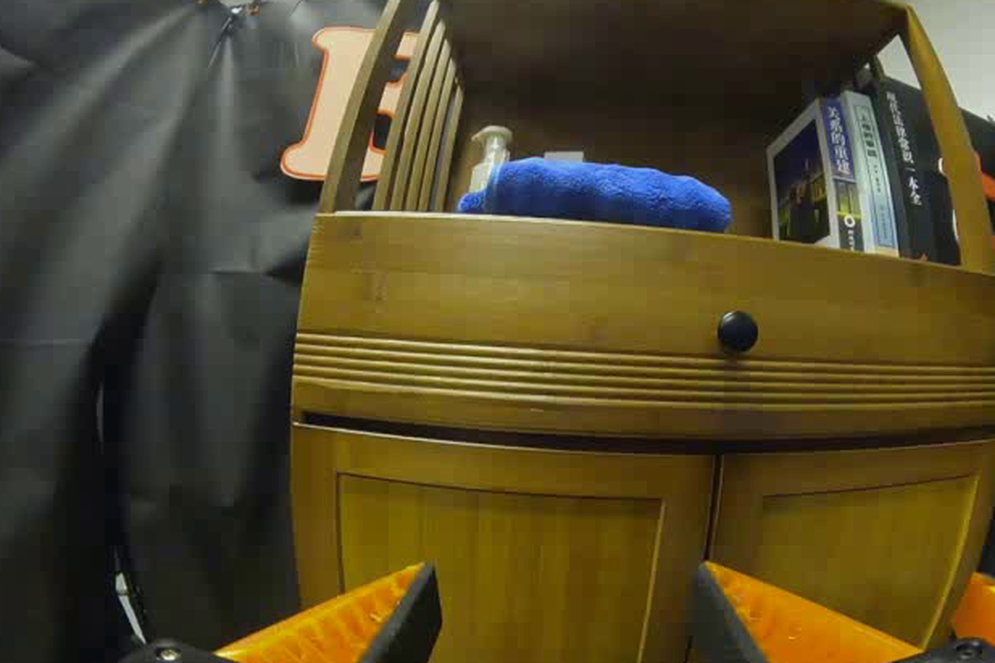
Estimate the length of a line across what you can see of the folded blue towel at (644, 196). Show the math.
Real size: about 16.9 cm
Endpoints: (488, 184), (729, 203)
Size in the image = sqrt((729 - 488)^2 + (203 - 184)^2) = 242 px
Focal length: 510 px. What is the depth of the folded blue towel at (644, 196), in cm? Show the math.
Distance from the camera = focal length * real size / size in the image = 510 * 16.9 / 242 = 35.6 cm
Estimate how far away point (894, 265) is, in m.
0.307
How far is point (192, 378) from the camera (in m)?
0.535
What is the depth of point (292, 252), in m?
0.611
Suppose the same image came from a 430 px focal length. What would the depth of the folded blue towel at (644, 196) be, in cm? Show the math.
Distance from the camera = focal length * real size / size in the image = 430 * 16.9 / 242 = 30.0 cm
